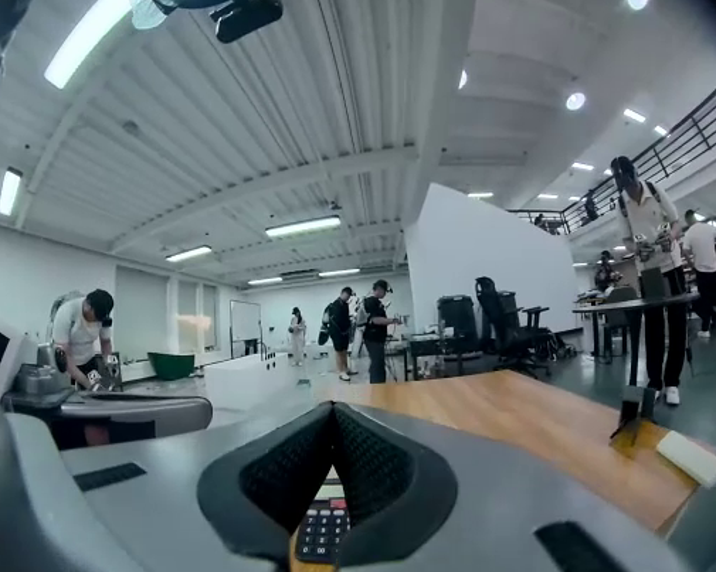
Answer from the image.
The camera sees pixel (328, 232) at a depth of 13.6 feet.
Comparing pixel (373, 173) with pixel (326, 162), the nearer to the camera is pixel (326, 162).
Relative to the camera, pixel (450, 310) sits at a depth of 10.6 feet.
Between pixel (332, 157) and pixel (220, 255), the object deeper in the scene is pixel (220, 255).
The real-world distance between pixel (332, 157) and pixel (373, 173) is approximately 2.0 feet.
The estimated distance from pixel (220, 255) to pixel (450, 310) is 15.8 feet.
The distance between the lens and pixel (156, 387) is 9.7 feet.
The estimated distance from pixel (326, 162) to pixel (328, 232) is 6.5 feet.
